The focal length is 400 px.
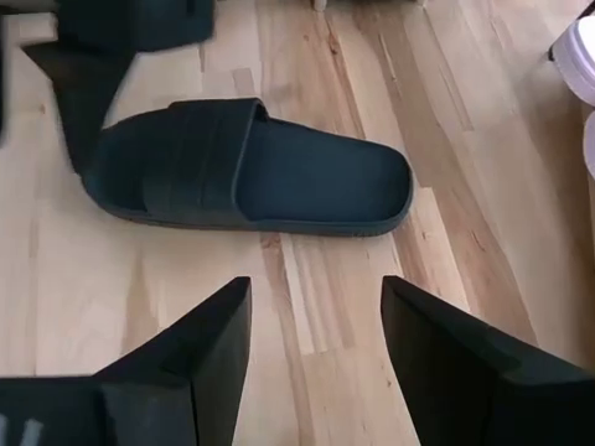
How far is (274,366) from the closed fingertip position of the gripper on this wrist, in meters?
0.18

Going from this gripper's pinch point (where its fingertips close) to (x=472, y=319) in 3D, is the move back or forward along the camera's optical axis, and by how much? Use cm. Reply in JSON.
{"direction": "back", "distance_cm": 2.9}

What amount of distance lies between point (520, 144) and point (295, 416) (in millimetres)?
297

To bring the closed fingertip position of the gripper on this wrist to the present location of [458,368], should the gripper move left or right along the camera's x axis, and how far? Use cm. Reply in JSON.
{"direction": "right", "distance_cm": 2.1}

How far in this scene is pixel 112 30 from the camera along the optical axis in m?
0.14

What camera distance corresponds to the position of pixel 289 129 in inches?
12.07

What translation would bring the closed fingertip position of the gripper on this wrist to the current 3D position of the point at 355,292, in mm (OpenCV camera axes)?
(36, 33, 190)

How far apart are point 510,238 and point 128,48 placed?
0.31 m

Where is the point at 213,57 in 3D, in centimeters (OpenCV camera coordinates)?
(-7.6, -15.0, 36.0)

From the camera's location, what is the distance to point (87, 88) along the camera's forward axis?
16.4cm

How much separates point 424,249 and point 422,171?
0.07 meters

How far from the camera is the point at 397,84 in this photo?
0.37m

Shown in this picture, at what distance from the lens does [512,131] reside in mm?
366

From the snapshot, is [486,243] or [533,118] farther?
[533,118]

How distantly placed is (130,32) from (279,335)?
213 mm

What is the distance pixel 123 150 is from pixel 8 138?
117mm

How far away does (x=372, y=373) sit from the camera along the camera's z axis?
0.28 meters

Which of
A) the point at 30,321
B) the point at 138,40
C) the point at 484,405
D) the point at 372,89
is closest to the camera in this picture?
the point at 484,405

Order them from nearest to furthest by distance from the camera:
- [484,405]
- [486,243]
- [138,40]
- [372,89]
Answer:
[484,405] < [138,40] < [486,243] < [372,89]

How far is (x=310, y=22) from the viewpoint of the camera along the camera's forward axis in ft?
1.27

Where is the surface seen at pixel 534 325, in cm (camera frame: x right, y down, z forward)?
(17.7, 7.7, 30.5)

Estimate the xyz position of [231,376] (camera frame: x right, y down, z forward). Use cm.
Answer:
(-1.3, 3.0, 7.9)

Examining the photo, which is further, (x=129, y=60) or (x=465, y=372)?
(x=129, y=60)

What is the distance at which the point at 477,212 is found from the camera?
0.33 m

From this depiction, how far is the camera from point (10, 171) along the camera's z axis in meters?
0.30

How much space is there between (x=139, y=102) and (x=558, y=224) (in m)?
0.36

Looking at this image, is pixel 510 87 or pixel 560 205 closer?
pixel 560 205
